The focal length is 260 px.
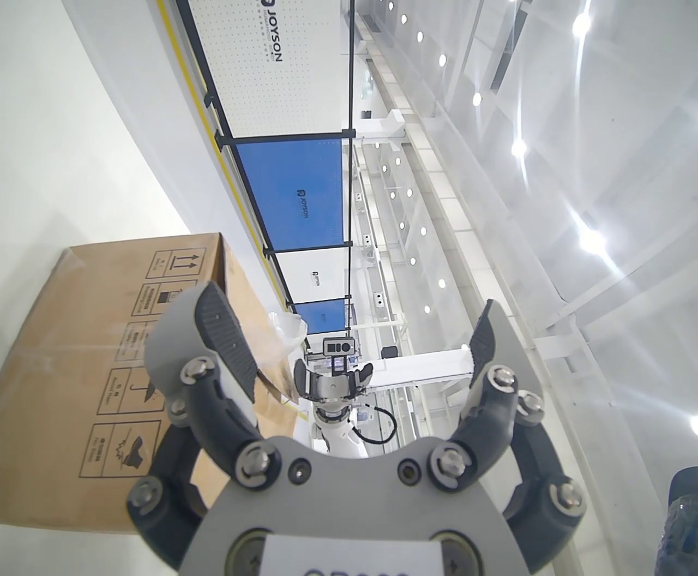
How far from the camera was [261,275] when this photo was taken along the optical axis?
3.304m

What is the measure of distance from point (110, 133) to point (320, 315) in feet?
16.606

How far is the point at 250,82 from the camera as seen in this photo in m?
1.881

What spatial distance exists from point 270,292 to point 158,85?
2.665 metres

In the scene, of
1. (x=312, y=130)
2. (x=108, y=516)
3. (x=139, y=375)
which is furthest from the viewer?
(x=312, y=130)

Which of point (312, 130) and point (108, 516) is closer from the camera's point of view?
point (108, 516)

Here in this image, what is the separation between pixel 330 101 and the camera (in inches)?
81.57

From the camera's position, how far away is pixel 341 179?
2.725m

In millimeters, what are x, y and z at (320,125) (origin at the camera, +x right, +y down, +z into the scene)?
(-309, -1414, 2224)

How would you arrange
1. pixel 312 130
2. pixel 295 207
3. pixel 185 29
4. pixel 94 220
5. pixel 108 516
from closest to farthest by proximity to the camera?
pixel 108 516 < pixel 94 220 < pixel 185 29 < pixel 312 130 < pixel 295 207

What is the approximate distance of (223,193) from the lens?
226.3 cm

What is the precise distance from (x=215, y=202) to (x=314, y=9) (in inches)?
59.14

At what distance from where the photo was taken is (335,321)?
221.90 inches

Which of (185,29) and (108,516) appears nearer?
(108,516)

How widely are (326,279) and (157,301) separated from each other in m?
4.025

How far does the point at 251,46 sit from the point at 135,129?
108.7cm

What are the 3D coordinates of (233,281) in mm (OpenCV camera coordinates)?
(-127, -7, 267)

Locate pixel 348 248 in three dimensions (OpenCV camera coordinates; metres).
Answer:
(-0.103, -0.561, 3.689)

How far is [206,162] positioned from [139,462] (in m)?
2.336

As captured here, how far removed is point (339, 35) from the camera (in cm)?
170.9

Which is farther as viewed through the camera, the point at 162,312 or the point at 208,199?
the point at 208,199

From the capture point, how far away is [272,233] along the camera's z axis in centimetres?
324.4

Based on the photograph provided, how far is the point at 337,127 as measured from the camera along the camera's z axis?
2.259 metres
